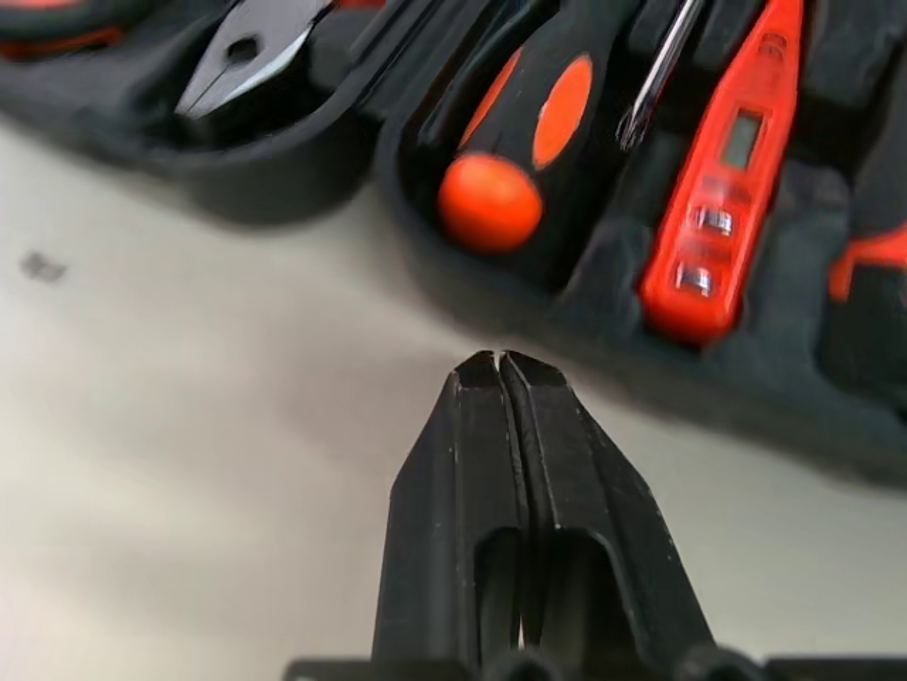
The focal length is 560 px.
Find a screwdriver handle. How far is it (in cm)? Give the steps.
Position in the image: (525, 141)
Edges: (487, 94), (587, 139)
Size in pixels = √((587 − 487)² + (139 − 94)²) = 110 px
Physical size ≈ 2.2 cm
Depth = focal length × physical size / size in pixels = 560 × 2.2 / 110 = 11.2 cm
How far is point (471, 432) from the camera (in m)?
0.07
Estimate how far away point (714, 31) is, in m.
0.13
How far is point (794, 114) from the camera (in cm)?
11.6
